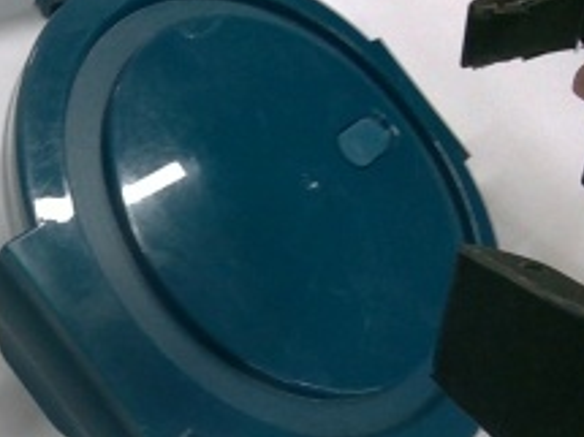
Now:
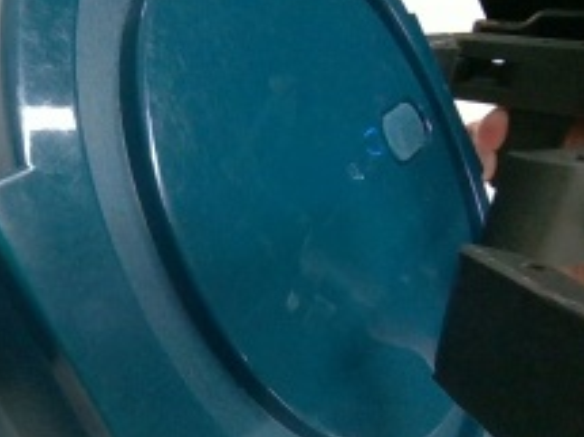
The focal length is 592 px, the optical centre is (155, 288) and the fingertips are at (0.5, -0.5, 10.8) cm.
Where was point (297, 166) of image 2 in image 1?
[256, 191]
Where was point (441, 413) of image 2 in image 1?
[412, 367]
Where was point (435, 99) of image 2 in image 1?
[406, 105]
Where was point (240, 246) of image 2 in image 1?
[204, 253]
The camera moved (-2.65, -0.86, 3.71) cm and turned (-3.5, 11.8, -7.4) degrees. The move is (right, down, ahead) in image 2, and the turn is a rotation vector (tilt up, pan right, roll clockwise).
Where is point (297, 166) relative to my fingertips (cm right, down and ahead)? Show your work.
Match in image 1: (256, 191)
Lens distortion: small
With the camera's turn undone = (256, 191) rotated by (3.5, -11.8, 7.4) degrees = (148, 161)
Disparity in x = 148 - 297 = -149 px
Pixels from centre = 148 - 155 = -7 px
Depth = (focal length * move right - pixels from centre * move ahead) / disparity = (592 * (-2.65) - (-7) * 3.71) / (-149) = (-1568.8 - (-25.97)) / (-149) = -1542.83 / (-149) = 10.4 cm
Right of the camera = (x - centre x) * depth / focal length = (297 - 155) * 10.4 / 592 = 2.5 cm
Down from the camera = (y - centre y) * depth / focal length = (166 - 288) * 10.4 / 592 = -2.1 cm
From the fingertips = (right, down, depth) - fingertips = (2.5, -2.1, 10.4) - (0.5, -0.5, 10.8) = (2.0, -1.6, -0.4) cm
Between the fingers? maybe
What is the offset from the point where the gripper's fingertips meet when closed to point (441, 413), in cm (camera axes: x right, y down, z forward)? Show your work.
Match in image 1: (412, 367)
Lens distortion: small
With the camera's turn undone = (412, 367) rotated by (3.5, -11.8, 7.4) degrees = (267, 349)
Disparity in x = 267 - 441 = -174 px
Pixels from centre = 267 - 155 = 112 px
Depth = (focal length * move right - pixels from centre * move ahead) / disparity = (592 * (-2.65) - 112 * 3.71) / (-174) = (-1568.8 - 415.52) / (-174) = -1984.32 / (-174) = 11.4 cm
Right of the camera = (x - centre x) * depth / focal length = (441 - 155) * 11.4 / 592 = 5.5 cm
Down from the camera = (y - centre y) * depth / focal length = (413 - 288) * 11.4 / 592 = 2.4 cm
From the fingertips = (right, down, depth) - fingertips = (5.5, 2.4, 11.4) - (0.5, -0.5, 10.8) = (5.0, 2.9, 0.6) cm
Between the fingers? no
